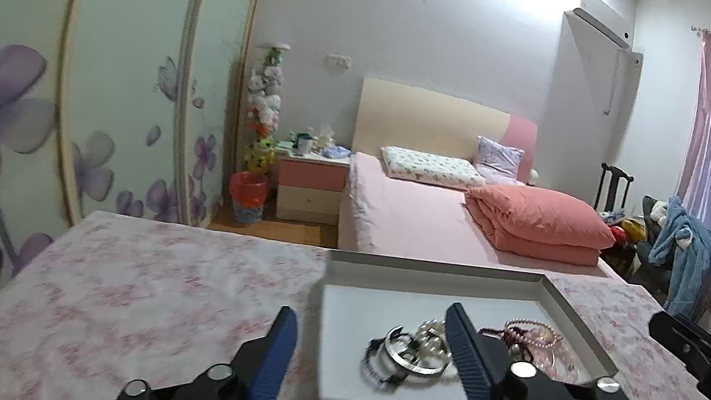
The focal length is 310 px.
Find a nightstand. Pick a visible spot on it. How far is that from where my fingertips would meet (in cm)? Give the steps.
Where the fingertips would meet: at (371, 313), depth: about 13.1 cm
Nightstand: at (310, 180), depth: about 193.5 cm
Forward = object depth - fingertip depth = 193.5 - 13.1 = 180.4 cm
Right of the fingertips: about -39.3 cm
Down from the fingertips: about -37.6 cm
Distance = sqrt(forward^2 + right^2 + down^2) = sqrt(180.4^2 + (-39.3)^2 + (-37.6)^2) = 188.4 cm
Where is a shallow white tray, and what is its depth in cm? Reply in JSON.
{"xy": [371, 295], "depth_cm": 35.4}
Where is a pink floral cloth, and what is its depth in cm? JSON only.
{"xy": [124, 299], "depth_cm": 24.5}
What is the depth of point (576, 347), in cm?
30.8
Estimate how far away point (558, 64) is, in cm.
198.7
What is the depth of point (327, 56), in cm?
187.8
